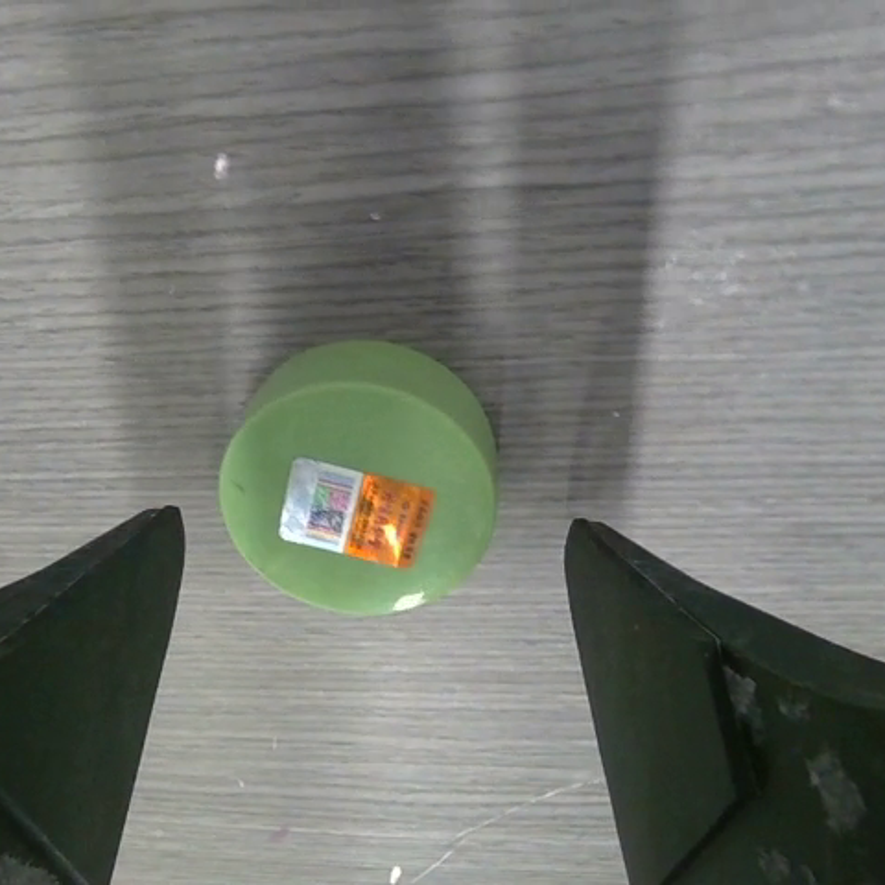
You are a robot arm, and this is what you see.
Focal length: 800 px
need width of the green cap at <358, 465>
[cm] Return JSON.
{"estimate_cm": 4.7}
